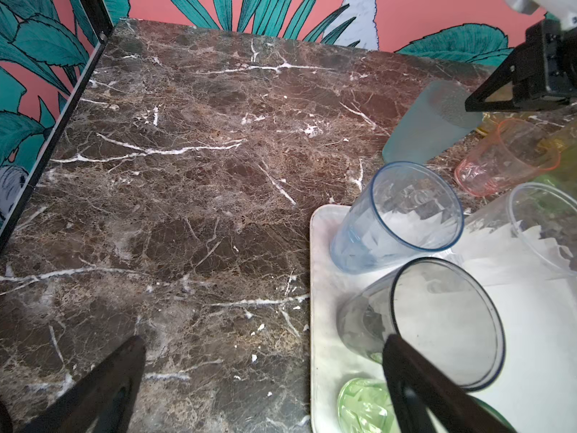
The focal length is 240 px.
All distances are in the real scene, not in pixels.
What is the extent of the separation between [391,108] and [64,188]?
565 millimetres

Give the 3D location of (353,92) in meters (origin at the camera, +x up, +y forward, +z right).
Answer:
(0.228, 0.491, 0.125)

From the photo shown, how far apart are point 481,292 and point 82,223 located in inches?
16.97

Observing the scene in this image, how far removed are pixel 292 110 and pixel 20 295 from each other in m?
0.456

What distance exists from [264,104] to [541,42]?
33.9cm

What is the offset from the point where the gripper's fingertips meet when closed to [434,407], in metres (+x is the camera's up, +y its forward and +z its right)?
(-0.001, -0.020, 0.052)

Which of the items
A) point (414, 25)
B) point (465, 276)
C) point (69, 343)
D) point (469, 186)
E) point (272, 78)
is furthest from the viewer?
point (414, 25)

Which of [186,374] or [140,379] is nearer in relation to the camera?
[140,379]

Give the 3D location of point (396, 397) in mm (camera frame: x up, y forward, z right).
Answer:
(-60, 93, 37)

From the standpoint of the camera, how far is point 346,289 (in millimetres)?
330

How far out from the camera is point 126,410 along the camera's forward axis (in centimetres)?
8.0

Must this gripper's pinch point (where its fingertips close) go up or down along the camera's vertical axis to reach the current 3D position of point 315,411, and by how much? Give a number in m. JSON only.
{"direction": "down", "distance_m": 0.146}

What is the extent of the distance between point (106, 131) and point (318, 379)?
0.444 metres

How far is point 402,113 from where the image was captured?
0.490 meters

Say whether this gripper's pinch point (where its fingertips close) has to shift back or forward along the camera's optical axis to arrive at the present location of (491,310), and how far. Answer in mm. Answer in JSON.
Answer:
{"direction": "forward", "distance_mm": 106}

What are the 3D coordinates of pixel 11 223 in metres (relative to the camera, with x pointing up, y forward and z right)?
(-0.010, 0.315, -0.410)

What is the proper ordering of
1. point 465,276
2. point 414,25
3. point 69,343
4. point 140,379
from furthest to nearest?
point 414,25
point 69,343
point 465,276
point 140,379

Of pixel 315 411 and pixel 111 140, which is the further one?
pixel 111 140

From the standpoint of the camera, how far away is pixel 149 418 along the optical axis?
23.9 cm

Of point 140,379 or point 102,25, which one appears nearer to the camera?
point 140,379

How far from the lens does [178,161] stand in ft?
1.177

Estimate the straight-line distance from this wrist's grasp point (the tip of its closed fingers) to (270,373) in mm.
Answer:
217

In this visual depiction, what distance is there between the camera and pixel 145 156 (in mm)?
351

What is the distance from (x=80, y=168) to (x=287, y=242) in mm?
319

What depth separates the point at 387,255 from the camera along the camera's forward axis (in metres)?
0.239

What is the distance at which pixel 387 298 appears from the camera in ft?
0.626

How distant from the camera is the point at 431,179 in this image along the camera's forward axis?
245 millimetres
